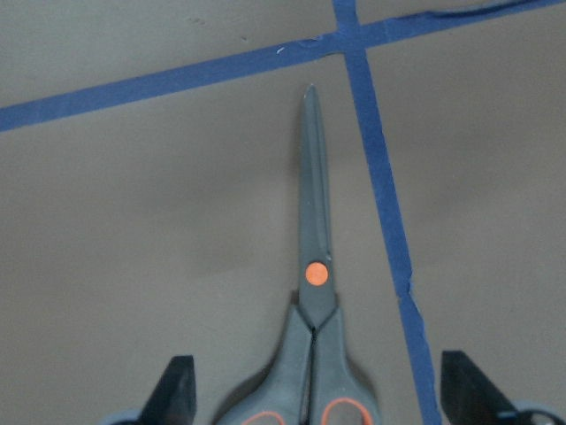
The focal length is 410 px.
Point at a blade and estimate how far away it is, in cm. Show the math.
Position in the image: (317, 298)
Opposite edges: (317, 94), (317, 328)
Size in pixels = 328 - 94 = 234 px
True size ≈ 10.4 cm
Distance from the camera = focal length × true size / size in pixels = 410 × 10.4 / 234 = 18.2 cm
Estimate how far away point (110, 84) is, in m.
0.180
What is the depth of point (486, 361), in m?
0.192
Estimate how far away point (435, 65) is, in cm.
18.2
